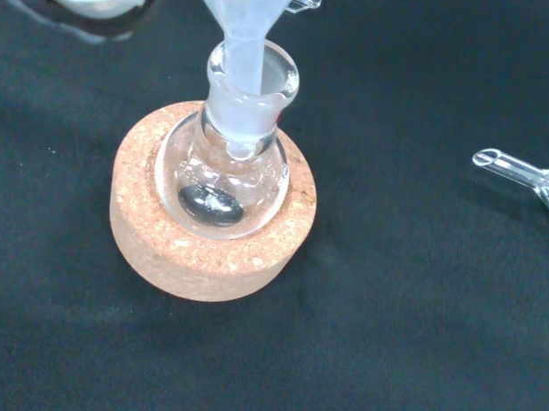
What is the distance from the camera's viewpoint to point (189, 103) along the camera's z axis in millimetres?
222

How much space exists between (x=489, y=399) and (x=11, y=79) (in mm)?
246

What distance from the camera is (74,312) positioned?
19.7cm

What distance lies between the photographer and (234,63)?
158 millimetres

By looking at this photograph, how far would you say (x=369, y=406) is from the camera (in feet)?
0.698

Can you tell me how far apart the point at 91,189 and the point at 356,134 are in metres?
0.137

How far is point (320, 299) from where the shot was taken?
230mm

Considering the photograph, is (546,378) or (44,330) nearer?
(44,330)

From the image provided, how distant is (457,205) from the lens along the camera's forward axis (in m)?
0.282

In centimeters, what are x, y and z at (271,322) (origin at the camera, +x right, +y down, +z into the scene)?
(-0.1, 4.7, 21.7)

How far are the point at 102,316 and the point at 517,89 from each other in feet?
0.951

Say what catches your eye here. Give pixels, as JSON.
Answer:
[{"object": "cork ring stand", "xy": [212, 251]}, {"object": "small clear round-bottom flask", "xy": [230, 166]}]

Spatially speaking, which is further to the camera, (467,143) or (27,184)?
(467,143)

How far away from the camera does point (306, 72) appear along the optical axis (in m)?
0.297

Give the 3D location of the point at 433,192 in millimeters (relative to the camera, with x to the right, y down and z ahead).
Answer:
(82, -7, 281)

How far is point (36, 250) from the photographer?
0.204 meters

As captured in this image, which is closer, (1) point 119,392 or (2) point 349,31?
(1) point 119,392

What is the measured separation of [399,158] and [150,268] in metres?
0.149
